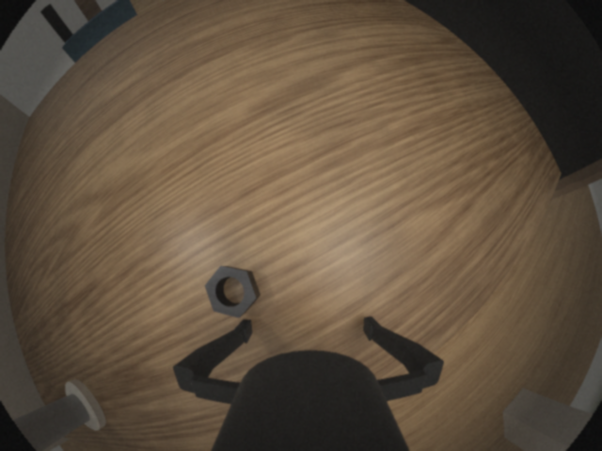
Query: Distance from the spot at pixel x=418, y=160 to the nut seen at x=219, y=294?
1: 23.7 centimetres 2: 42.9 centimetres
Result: 1
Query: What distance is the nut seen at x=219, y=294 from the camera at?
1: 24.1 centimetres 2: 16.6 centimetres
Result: 2
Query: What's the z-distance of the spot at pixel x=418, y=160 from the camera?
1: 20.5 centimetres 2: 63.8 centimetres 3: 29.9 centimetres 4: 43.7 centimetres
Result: 1
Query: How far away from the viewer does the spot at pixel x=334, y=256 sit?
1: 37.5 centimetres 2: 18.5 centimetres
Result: 2
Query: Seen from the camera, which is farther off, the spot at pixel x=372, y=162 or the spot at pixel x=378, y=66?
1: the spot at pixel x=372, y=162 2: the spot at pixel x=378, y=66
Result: 2
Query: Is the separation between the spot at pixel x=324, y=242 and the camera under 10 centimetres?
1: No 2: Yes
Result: 1
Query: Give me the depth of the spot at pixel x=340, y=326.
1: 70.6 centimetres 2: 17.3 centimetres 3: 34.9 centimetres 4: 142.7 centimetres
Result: 2
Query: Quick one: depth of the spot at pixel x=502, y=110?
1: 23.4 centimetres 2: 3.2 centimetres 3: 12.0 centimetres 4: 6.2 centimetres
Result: 1
